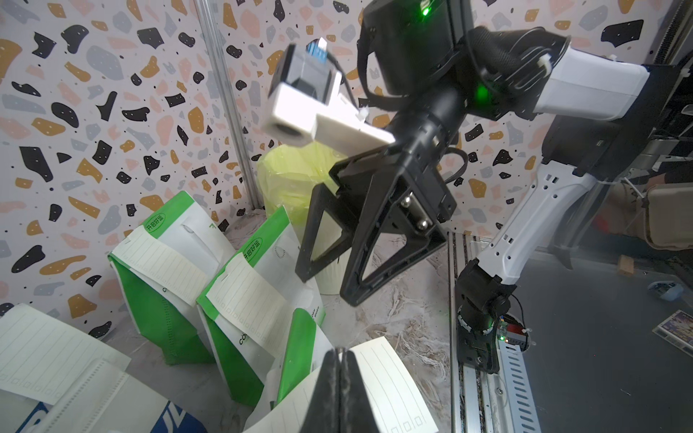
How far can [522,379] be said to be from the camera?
0.445m

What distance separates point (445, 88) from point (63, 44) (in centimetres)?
66.2

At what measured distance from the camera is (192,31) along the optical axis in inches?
25.36

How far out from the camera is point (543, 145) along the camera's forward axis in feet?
1.252

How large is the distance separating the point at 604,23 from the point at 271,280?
0.759 metres

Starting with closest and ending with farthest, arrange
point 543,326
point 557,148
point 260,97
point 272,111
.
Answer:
point 272,111
point 557,148
point 543,326
point 260,97

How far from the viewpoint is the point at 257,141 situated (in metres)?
0.846

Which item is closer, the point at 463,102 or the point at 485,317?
the point at 463,102

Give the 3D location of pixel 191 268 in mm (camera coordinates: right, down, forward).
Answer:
(-273, 72, 438)

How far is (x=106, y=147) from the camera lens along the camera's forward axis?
0.515 m

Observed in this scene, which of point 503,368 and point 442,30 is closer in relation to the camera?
point 442,30

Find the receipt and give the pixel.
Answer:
[390,375]

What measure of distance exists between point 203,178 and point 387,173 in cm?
75.8

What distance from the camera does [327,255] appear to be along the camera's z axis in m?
0.219

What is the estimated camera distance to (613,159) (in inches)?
12.60

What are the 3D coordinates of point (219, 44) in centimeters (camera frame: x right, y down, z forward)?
(-35.5, -49.0, 70.1)

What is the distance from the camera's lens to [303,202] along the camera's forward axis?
43.7 centimetres

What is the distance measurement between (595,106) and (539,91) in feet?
0.428
